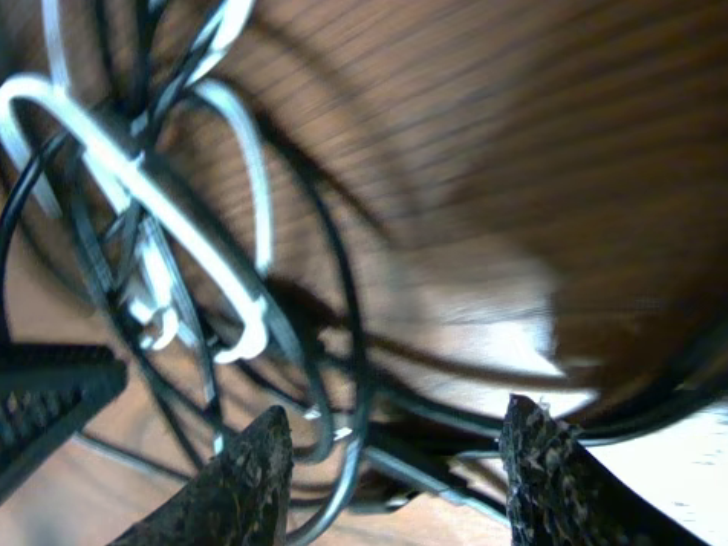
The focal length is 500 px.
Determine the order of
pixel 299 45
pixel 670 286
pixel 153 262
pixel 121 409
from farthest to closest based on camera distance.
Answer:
pixel 121 409
pixel 153 262
pixel 299 45
pixel 670 286

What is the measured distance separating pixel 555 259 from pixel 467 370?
3.6 centimetres

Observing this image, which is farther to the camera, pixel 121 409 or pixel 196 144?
pixel 121 409

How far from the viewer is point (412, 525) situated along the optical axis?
5.82 inches

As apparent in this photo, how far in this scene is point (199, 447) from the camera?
0.21m

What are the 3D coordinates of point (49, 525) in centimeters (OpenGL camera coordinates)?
(-23.7, -19.1, -38.4)

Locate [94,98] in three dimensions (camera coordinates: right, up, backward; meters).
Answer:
(-0.090, 0.058, -0.168)

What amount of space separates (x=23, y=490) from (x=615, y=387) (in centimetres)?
45.4

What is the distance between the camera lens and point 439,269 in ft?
0.37

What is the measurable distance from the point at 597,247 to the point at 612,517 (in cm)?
5.1

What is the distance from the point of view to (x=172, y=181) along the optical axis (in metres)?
0.16

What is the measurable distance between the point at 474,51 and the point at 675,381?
0.07 metres

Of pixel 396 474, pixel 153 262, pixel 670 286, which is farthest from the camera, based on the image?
pixel 153 262

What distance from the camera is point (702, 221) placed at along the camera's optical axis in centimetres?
8.1

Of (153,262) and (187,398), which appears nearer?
(153,262)

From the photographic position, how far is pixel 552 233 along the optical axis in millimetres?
96

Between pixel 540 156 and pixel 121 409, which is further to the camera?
pixel 121 409

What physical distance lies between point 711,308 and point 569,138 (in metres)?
0.04

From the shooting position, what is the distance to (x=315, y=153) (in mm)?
123

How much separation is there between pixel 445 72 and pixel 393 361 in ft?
0.23

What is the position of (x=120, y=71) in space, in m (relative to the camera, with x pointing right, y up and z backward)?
(-0.075, 0.062, -0.156)

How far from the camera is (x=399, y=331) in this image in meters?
0.13

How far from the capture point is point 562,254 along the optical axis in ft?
0.32
